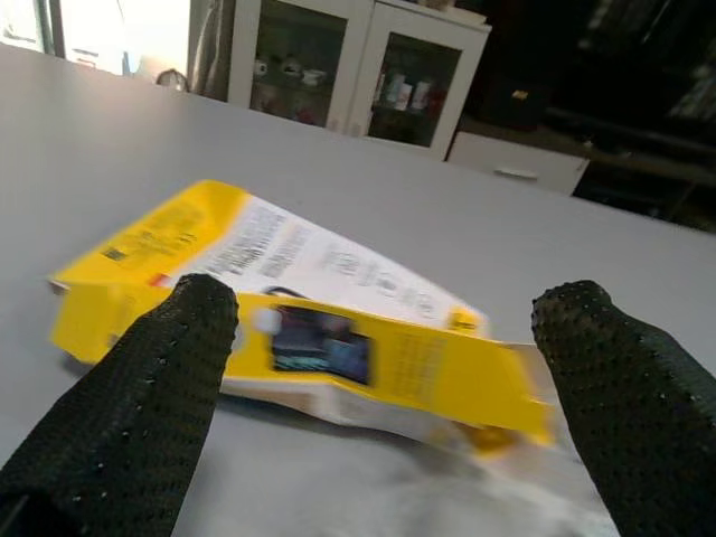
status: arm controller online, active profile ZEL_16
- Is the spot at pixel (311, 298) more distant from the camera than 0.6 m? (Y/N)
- N
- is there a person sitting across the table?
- no, nobody there
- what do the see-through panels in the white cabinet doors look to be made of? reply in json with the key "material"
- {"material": "glass"}
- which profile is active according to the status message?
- ZEL_16
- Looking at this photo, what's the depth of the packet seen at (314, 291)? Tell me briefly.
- About 0.226 m.
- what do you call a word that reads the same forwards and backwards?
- a palindrome
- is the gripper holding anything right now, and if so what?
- nothing that i can clearly see
